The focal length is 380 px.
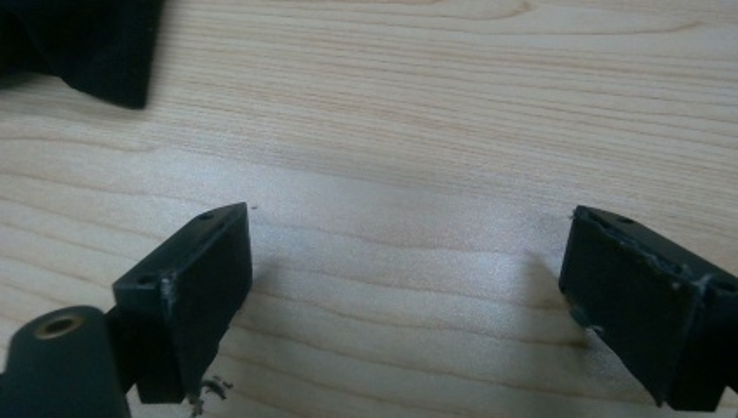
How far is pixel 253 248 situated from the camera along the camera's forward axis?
0.105 metres

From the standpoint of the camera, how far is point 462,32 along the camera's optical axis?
147 mm

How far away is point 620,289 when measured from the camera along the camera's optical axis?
0.234ft

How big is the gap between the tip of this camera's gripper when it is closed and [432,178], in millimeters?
19

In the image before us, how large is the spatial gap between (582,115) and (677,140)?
3.1 centimetres

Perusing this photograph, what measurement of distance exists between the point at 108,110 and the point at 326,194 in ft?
0.273

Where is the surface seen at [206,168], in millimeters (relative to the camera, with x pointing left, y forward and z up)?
(50, 117, 13)

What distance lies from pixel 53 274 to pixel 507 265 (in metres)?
0.123

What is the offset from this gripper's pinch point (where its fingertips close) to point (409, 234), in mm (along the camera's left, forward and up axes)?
(-3, -5, -1)

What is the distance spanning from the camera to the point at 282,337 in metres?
0.094

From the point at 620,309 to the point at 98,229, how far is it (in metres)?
0.131

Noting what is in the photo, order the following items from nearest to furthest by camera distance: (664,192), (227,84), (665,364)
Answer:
(665,364), (664,192), (227,84)

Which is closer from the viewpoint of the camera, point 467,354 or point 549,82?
point 467,354

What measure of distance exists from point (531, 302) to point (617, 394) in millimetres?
27

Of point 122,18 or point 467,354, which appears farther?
point 122,18

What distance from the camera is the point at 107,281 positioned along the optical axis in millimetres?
100

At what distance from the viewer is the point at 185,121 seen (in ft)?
0.414

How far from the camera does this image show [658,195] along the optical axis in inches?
4.44

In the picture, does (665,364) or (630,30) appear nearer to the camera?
(665,364)

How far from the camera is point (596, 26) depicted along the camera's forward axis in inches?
5.84

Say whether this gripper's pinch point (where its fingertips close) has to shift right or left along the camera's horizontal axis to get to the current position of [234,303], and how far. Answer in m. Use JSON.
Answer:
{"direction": "left", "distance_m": 0.038}

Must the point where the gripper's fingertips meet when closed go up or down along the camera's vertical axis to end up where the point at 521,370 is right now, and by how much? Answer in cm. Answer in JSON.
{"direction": "down", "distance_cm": 3.2}

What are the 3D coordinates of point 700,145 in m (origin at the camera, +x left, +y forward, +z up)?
(-0.108, 0.122, 0.020)

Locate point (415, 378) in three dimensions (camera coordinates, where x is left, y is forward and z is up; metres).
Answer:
(-0.011, 0.090, -0.041)

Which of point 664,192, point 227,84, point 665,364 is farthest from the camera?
point 227,84

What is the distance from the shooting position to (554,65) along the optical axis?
0.138m

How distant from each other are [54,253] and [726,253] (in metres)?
0.187
